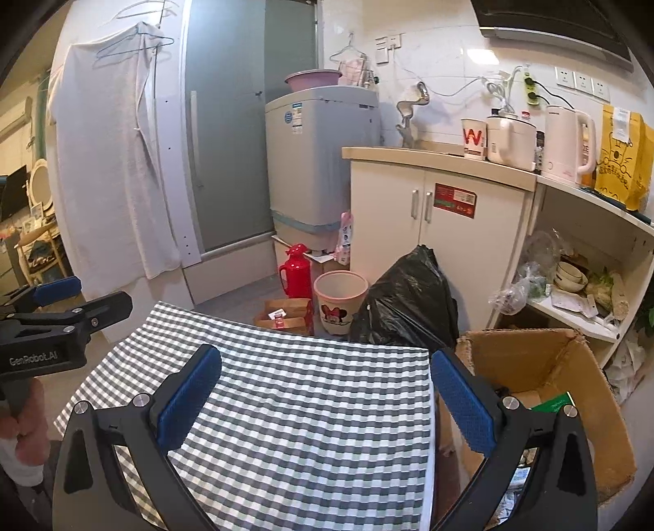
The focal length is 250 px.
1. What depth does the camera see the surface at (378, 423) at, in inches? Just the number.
11
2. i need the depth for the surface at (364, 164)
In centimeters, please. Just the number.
91
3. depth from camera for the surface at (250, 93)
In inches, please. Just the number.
43
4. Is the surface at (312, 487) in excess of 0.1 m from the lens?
Yes
